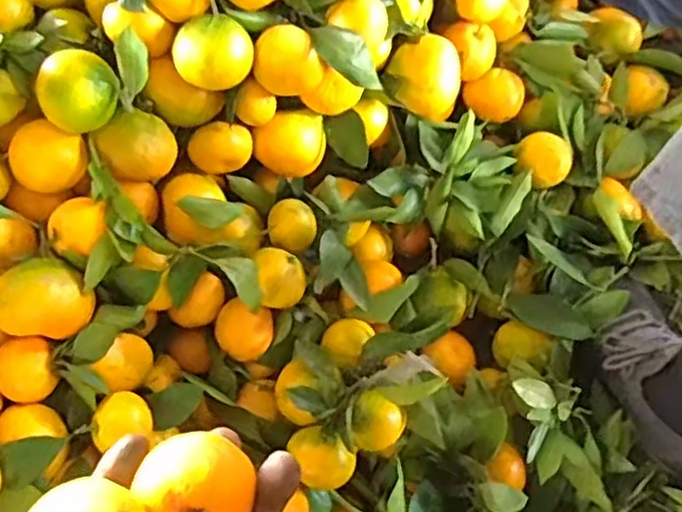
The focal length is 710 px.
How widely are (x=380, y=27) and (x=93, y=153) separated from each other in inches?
10.27

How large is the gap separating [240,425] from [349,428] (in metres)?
0.100

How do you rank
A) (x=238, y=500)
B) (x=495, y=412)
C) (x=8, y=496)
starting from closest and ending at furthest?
(x=238, y=500) → (x=8, y=496) → (x=495, y=412)

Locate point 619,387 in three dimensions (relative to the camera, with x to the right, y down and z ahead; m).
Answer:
(0.274, 0.129, 0.718)

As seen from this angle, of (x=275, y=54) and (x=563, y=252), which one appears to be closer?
(x=275, y=54)

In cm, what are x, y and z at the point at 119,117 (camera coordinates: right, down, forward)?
(-18.4, -11.5, 58.3)

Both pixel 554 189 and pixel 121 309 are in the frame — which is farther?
pixel 554 189

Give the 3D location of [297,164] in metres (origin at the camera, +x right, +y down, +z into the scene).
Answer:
(-0.042, -0.087, 0.676)

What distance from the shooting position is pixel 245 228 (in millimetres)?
674

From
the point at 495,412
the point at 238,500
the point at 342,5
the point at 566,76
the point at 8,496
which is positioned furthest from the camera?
the point at 566,76

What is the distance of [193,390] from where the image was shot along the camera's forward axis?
0.619m

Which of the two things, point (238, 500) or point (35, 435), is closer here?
point (238, 500)

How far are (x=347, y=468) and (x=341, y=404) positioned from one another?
0.185 ft

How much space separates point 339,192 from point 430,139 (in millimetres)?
102

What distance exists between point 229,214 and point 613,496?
0.438 metres

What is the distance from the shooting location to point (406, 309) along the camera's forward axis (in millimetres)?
722

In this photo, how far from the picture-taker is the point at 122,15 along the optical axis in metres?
0.572

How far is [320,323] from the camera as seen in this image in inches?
27.00

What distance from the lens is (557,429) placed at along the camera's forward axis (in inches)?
26.98

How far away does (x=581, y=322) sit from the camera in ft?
2.344

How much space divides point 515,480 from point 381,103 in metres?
0.382

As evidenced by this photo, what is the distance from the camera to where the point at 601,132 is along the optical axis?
0.777m

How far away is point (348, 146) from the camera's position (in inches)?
26.32
